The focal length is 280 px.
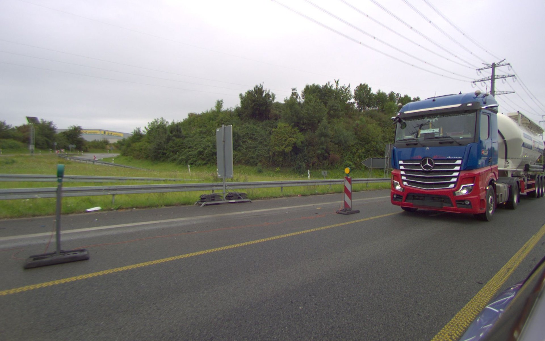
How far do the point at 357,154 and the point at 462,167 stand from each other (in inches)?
1351

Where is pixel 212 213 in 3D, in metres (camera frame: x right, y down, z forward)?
(-1.75, 1.39, 8.73)

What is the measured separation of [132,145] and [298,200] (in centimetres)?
5259

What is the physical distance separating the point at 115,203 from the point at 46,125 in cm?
8735

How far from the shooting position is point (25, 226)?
6.72m

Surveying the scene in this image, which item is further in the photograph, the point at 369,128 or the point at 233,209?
the point at 369,128

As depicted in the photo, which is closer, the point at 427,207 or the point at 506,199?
the point at 427,207

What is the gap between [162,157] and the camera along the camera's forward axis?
48.0 metres

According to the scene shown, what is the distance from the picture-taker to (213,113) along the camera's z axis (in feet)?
186

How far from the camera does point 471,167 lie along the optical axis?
7.57 metres

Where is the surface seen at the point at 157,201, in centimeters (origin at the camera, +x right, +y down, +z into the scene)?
(-416, 124, 1050)

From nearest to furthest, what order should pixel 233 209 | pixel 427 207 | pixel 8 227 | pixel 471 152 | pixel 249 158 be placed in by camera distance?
pixel 8 227
pixel 471 152
pixel 427 207
pixel 233 209
pixel 249 158

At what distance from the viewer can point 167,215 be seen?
8.45 m

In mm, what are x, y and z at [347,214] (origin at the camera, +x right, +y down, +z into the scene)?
(2503, 1462, 9025)

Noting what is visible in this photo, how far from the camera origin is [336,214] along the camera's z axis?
9.02m

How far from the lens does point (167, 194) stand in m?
11.6

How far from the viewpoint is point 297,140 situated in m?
40.6

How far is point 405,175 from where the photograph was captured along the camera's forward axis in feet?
29.4

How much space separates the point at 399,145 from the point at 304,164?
30.4 metres

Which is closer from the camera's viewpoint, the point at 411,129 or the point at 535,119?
the point at 411,129

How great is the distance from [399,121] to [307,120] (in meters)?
35.4

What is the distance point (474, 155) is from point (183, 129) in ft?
175

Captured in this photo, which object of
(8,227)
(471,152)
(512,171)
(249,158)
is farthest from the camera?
(249,158)
